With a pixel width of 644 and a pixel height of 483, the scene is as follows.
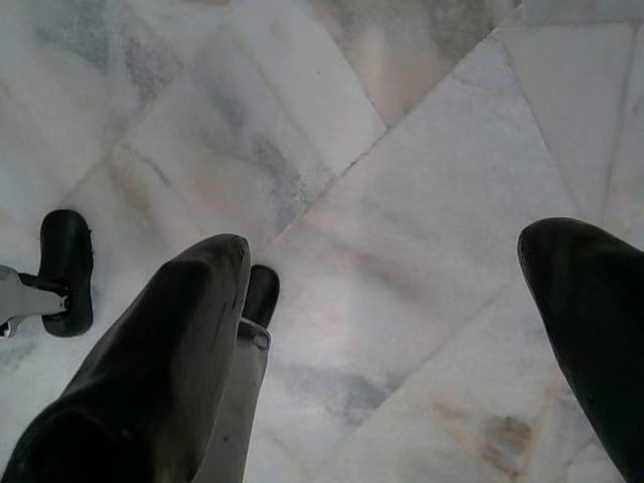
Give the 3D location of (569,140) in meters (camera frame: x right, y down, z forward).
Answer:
(0.402, -0.162, 0.661)

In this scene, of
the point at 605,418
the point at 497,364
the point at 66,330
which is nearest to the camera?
the point at 605,418

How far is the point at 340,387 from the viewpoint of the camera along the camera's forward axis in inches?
26.26

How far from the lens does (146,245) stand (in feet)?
2.065

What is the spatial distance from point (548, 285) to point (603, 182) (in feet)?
2.382

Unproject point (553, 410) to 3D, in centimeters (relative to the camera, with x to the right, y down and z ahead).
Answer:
(39.8, 29.1, 69.9)

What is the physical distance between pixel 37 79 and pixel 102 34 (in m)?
0.117

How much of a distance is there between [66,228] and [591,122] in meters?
0.836

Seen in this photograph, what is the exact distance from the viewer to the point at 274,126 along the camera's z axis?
0.629 m

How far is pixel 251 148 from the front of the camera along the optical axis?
0.629m

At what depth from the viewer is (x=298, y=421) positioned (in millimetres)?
668

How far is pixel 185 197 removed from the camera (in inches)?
24.74

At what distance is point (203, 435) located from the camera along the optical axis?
0.236 ft

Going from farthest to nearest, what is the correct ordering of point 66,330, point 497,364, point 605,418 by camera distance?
point 497,364 → point 66,330 → point 605,418

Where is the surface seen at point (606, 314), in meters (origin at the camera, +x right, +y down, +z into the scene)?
(0.048, 0.013, 0.069)

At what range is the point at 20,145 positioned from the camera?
60.9 centimetres

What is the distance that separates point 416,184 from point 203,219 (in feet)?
1.105

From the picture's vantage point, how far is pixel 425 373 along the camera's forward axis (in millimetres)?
675

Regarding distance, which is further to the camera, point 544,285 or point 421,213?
point 421,213

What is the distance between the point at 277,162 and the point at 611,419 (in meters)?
0.597

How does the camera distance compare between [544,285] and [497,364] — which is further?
[497,364]

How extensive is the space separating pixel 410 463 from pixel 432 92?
0.610 m
